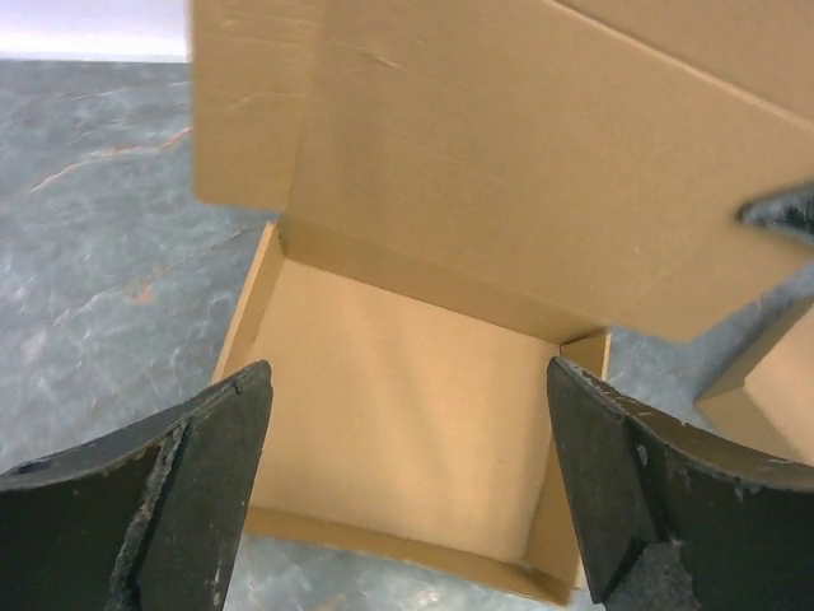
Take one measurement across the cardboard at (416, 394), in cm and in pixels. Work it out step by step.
True size ≈ 19.2 cm
Opposite edges: (380, 554), (437, 307)
Size in pixels = √((437 - 380)² + (554 - 307)²) = 253 px
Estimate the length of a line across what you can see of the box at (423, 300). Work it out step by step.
True size ≈ 33.2 cm
Opposite edges: (241, 300), (748, 300)
Size in pixels = 748 - 241 = 507 px
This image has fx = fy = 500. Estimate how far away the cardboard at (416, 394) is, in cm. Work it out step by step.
Depth = focal length · true size / size in pixels = 500 · 19.2 / 253 = 37.9 cm
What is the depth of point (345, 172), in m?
0.29
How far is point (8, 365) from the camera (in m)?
0.34
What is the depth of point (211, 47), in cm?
21.9
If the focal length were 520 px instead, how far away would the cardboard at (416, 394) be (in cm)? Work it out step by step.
Depth = focal length · true size / size in pixels = 520 · 19.2 / 253 = 39.5 cm
